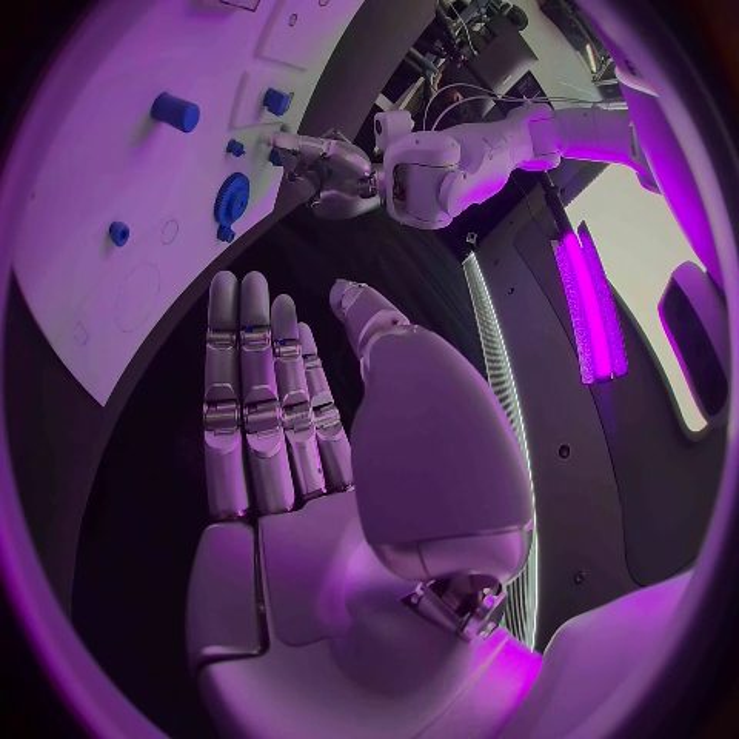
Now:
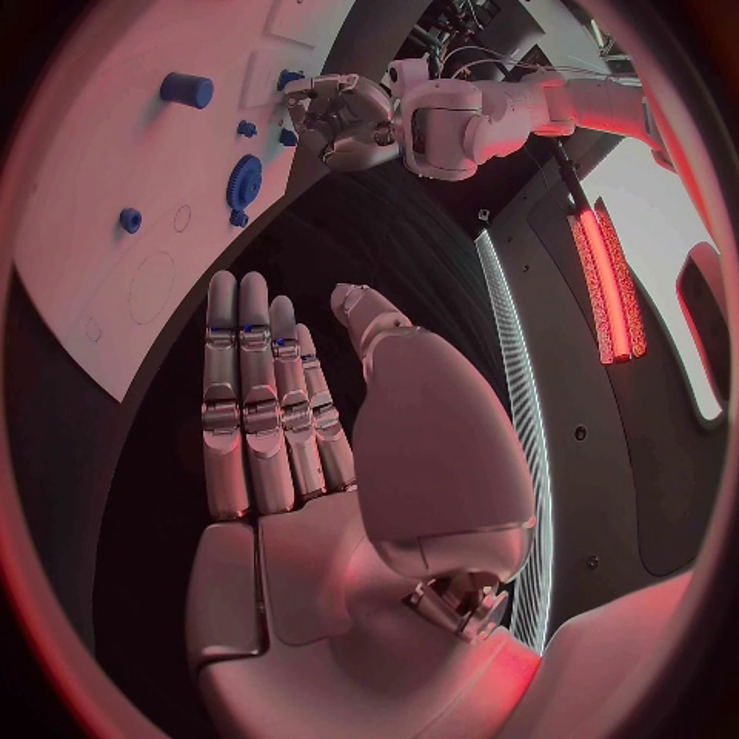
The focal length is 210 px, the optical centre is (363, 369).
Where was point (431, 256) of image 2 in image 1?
[418, 277]
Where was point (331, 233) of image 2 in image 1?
[319, 251]
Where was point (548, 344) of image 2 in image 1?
[532, 364]
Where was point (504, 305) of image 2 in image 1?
[489, 327]
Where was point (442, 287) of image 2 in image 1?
[428, 308]
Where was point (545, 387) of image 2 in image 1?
[529, 408]
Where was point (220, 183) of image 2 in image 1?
[208, 200]
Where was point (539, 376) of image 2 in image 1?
[523, 397]
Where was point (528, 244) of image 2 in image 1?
[514, 267]
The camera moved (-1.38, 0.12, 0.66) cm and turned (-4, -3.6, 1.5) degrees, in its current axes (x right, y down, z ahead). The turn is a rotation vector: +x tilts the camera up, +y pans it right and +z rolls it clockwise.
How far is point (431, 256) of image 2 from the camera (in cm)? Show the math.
Same point in image 1: (418, 277)
Lens distortion: too large to triangulate
Depth ≈ 142.1 cm
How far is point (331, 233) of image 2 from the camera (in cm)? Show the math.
Same point in image 1: (319, 251)
Lens distortion: too large to triangulate
Depth ≈ 86.3 cm
